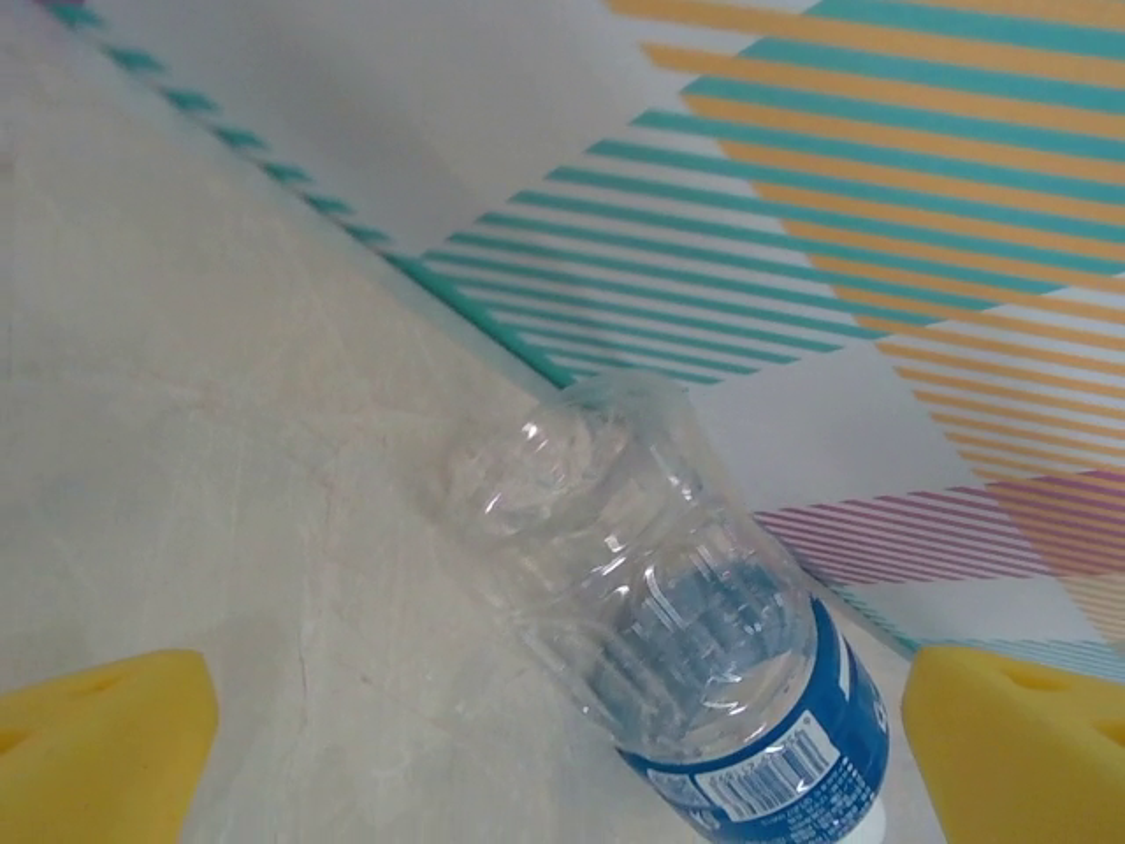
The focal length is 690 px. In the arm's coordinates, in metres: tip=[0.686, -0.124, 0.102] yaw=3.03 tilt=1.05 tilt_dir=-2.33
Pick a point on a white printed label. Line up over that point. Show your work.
White printed label: pixel (751, 790)
Spot straight below the gripper: (305, 674)
Gap right in the image ≈ 0.086 m
Gap up in the image ≈ -0.027 m
Image right, in the arm's axes = (cos(yaw), sin(yaw)) = (cos(3.03), sin(3.03)) = (-0.994, 0.111)
Image up, in the arm's axes = (-sin(yaw), cos(yaw)) = (-0.111, -0.994)
Move = gap right × image right + gap up × image up = 0.086 × (-0.994, 0.111) + (-0.027) × (-0.111, -0.994) = (-0.082, 0.036) m
Goal = tip + move = (0.686, -0.124) + (-0.082, 0.036) = (0.604, -0.088) m
Distance to move = √((-0.082)² + 0.036²) = 0.090 m
Lined up already (within 0.02 m)? 0.090 ≥ 0.02, so no
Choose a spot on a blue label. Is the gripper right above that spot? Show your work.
Blue label: pixel (798, 786)
Spot straight below the gripper: (305, 674)
Gap right in the image ≈ 0.093 m
Gap up in the image ≈ -0.026 m
Image right, in the arm's axes = (cos(yaw), sin(yaw)) = (cos(3.03), sin(3.03)) = (-0.994, 0.111)
Image up, in the arm's axes = (-sin(yaw), cos(yaw)) = (-0.111, -0.994)
Move = gap right × image right + gap up × image up = 0.093 × (-0.994, 0.111) + (-0.026) × (-0.111, -0.994) = (-0.090, 0.036) m
Goal = tip + move = (0.686, -0.124) + (-0.090, 0.036) = (0.596, -0.088) m
Distance to move = √((-0.090)² + 0.036²) = 0.097 m
Lined up (within 0.02 m)? 0.097 ≥ 0.02, so no
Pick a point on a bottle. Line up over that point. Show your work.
Bottle: pixel (665, 611)
Spot straight below the gripper: (305, 674)
Gap right in the image ≈ 0.083 m
Gap up in the image ≈ 0.014 m
Image right, in the arm's axes = (cos(yaw), sin(yaw)) = (cos(3.03), sin(3.03)) = (-0.994, 0.111)
Image up, in the arm's axes = (-sin(yaw), cos(yaw)) = (-0.111, -0.994)
Move = gap right × image right + gap up × image up = 0.083 × (-0.994, 0.111) + 0.014 × (-0.111, -0.994) = (-0.084, -0.005) m
Goal = tip + move = (0.686, -0.124) + (-0.084, -0.005) = (0.602, -0.129) m
Distance to move = √((-0.084)² + (-0.005)²) = 0.084 m
Lined up already (within 0.02 m)? 0.084 ≥ 0.02, so no
